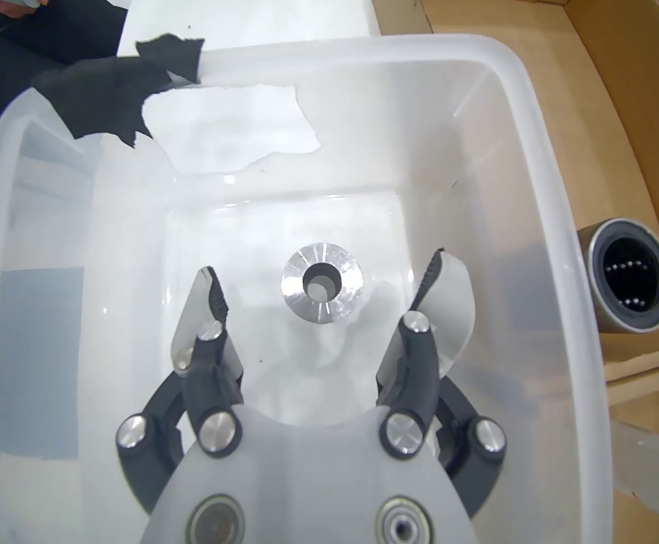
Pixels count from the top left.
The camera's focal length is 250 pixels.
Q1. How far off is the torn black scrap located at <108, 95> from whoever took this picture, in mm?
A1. 83

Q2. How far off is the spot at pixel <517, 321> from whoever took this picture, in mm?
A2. 88

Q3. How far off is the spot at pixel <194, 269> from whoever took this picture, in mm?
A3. 165

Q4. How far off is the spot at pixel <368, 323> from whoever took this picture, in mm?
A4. 163

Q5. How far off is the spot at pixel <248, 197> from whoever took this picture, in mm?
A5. 170

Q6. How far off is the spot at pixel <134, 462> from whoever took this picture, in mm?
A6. 60

